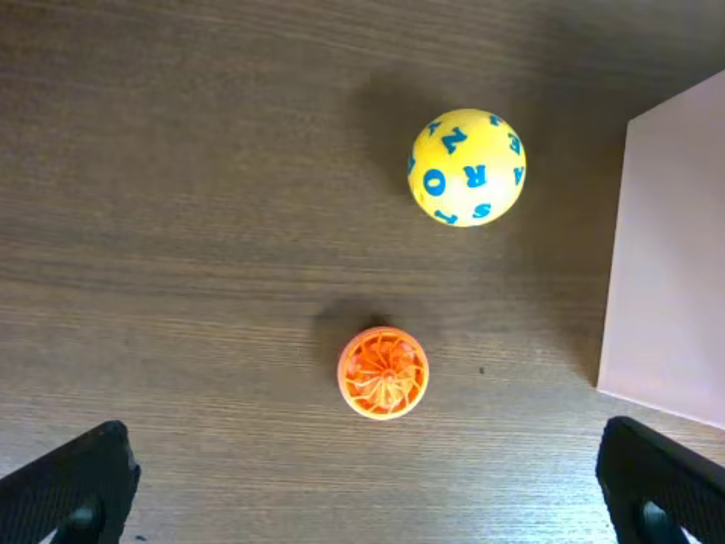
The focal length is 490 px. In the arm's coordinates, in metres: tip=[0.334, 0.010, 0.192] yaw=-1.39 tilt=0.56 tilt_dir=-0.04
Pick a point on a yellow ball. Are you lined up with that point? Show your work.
Yellow ball: at (465, 168)
Where the gripper would land: (323, 356)
Gap right in the picture ≈ 0.068 m
Gap up in the picture ≈ 0.100 m
Picture right, in the arm's axes = (cos(yaw), sin(yaw)) = (cos(-1.39), sin(-1.39)) = (0.180, -0.984)
Picture up, in the arm's axes = (-sin(yaw), cos(yaw)) = (0.984, 0.180)
Move = gap right · picture right + gap up · picture up = 0.068 · (0.180, -0.984) + 0.100 · (0.984, 0.180) = (0.111, -0.049) m
Target = tip + move = (0.334, 0.010) + (0.111, -0.049) = (0.445, -0.039) m
Distance to move = √(0.111² + (-0.049)²) = 0.121 m
Lined up (within 0.02 m)? 0.121 ≥ 0.02, so no
